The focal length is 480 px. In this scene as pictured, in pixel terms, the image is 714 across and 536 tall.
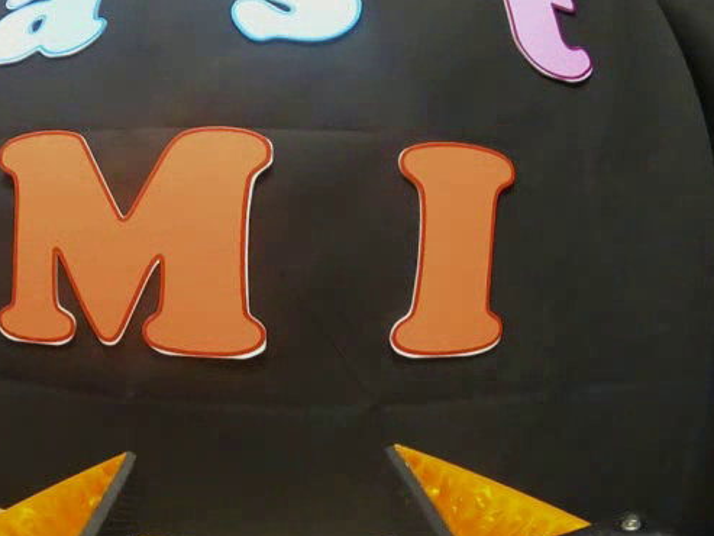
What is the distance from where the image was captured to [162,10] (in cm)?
51.3

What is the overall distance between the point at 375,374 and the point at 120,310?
332mm

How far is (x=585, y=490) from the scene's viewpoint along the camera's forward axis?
2.212 feet

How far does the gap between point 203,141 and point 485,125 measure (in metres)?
0.37

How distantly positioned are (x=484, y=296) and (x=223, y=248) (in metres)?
0.34

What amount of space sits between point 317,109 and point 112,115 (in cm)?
26.2

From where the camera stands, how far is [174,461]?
558 millimetres

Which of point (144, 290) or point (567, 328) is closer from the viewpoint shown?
point (144, 290)

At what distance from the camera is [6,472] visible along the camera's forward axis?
0.51 meters

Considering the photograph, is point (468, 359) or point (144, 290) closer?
point (144, 290)

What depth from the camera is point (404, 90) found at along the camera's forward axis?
1.866ft

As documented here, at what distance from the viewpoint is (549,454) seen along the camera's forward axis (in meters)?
0.65

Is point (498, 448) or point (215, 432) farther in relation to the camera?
point (498, 448)

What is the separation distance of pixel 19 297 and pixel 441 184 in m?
0.57

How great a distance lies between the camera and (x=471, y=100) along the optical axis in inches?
23.20

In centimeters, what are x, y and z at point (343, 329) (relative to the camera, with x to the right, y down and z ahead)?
(-1.4, 8.5, 56.7)

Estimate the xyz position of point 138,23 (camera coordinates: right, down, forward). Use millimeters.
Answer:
(-277, -385, 508)

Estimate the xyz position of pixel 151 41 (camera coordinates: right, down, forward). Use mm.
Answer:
(-255, -347, 510)

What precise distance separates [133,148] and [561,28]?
0.70 m

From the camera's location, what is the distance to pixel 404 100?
0.57 meters

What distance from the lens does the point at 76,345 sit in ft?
1.68
